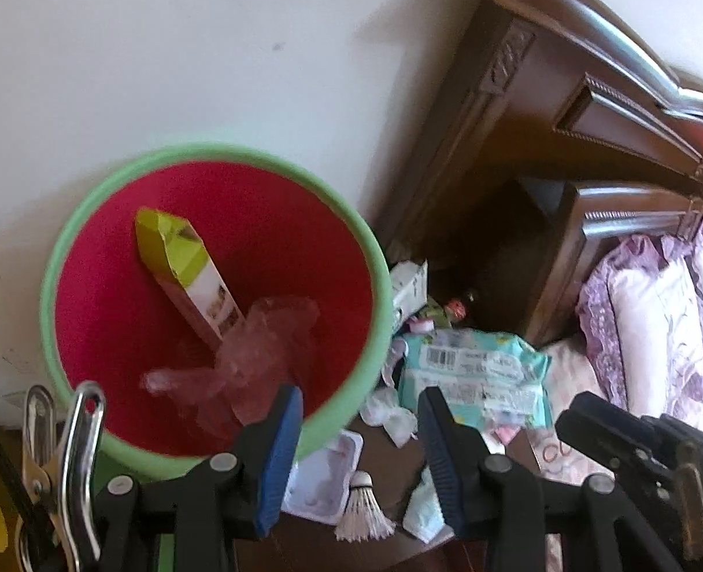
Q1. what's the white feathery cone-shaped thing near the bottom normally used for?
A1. playing badminton

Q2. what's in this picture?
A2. a robot gripper is held over a round bin with a few bits of trash in it, next to a cluttered dark wooden surface by a bed.

Q3. I need to know which of the yellow-green carton located at (182, 266) and pixel (98, 261) is farther from the camera.
A3. The yellow-green carton located at (182, 266)

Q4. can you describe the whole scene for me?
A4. a round bin with a green rim and a red inside stands against a pale wall, holding a small carton and a crumpled plastic bag. beside it is a dark wooden surface cluttered with a teal and white packet, a shuttlecock, a plastic tray and other bits, with carved wooden furniture and frilly purple and white bedding to the right. dark gripper jaws and some metal clips show along the bottom.

Q5. Calculate the distance from pixel (158, 363) to the yellow-green carton located at (182, 266).
A5. 122 mm

